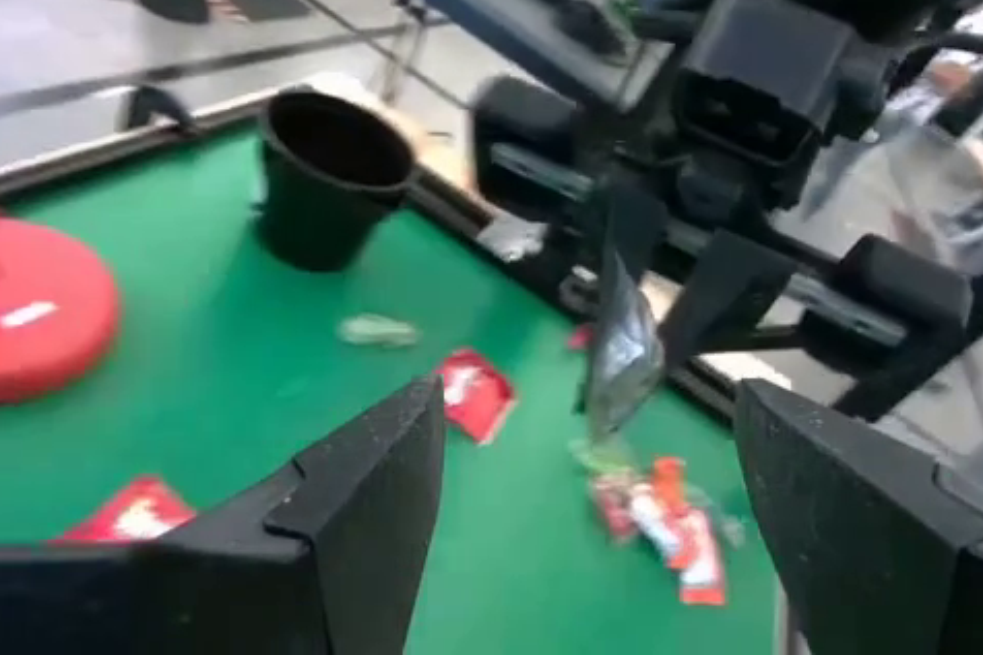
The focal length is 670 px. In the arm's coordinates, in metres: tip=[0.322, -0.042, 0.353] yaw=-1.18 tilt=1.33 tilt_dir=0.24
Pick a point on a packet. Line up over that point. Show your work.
Packet: at (620, 354)
Going straight down, the gripper lands: below the image
Offset right in the image ≈ 0.044 m
Offset up in the image ≈ 0.079 m
Image right, in the arm's axes = (cos(yaw), sin(yaw)) = (cos(-1.18), sin(-1.18)) = (0.381, -0.925)
Image up, in the arm's axes = (-sin(yaw), cos(yaw)) = (0.925, 0.381)
Move = offset right × image right + offset up × image up = 0.044 × (0.381, -0.925) + 0.079 × (0.925, 0.381) = (0.090, -0.011) m
Target = tip + move = (0.322, -0.042) + (0.090, -0.011) = (0.412, -0.053) m
Distance to move = √(0.090² + (-0.011)²) = 0.091 m
Lined up to begin with (within 0.02 m)? 0.091 ≥ 0.02, so no
